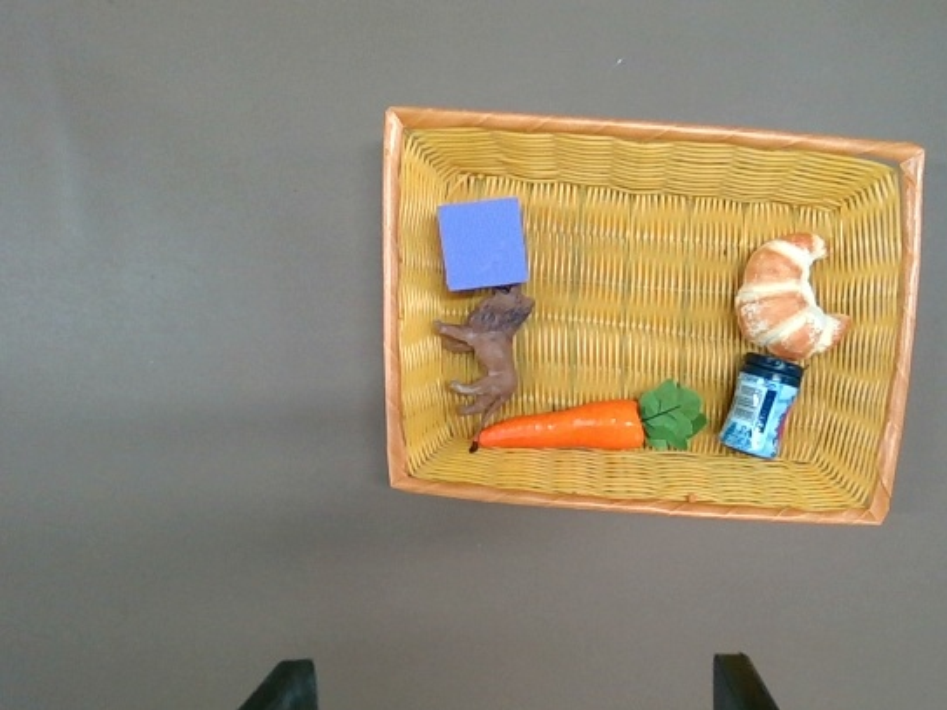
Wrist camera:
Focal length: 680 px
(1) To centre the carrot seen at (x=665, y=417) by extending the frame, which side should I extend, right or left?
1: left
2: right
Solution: 2
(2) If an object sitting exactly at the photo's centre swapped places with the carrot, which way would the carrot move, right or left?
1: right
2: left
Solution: 2
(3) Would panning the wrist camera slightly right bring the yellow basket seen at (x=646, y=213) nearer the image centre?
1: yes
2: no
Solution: 1
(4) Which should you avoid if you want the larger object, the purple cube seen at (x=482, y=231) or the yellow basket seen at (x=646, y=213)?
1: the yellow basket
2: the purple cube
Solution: 2
